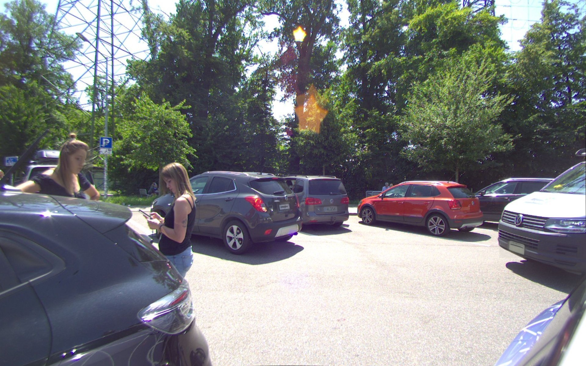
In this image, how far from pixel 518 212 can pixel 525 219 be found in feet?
0.99

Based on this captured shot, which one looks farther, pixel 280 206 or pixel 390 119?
pixel 390 119

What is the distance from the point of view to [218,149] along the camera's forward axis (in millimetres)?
26240

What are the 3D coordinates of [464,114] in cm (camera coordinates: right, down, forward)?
(996, -354, 1722)

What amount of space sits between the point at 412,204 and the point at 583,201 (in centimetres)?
465

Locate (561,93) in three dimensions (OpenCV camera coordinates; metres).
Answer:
(19.86, -6.07, 22.10)

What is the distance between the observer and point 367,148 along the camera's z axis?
2736 centimetres

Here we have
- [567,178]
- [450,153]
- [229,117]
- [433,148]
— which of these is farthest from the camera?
[229,117]

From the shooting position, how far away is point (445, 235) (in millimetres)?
8161

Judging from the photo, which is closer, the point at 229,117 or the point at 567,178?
the point at 567,178

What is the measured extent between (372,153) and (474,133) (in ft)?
28.4

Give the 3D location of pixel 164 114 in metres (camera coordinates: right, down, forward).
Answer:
(-7.73, -3.90, 18.83)

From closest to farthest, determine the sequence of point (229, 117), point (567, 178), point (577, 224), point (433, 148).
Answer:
point (577, 224)
point (567, 178)
point (433, 148)
point (229, 117)

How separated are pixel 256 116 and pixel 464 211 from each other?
806 inches

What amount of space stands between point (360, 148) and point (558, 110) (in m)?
14.5

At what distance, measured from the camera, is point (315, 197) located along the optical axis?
8.78 metres

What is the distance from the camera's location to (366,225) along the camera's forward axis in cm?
999

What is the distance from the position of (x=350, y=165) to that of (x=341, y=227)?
1691 centimetres

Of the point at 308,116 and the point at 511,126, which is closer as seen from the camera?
the point at 308,116

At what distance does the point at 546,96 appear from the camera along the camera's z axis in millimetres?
21986

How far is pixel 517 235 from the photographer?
527 centimetres

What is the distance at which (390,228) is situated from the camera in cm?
934

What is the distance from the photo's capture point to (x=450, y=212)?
802cm
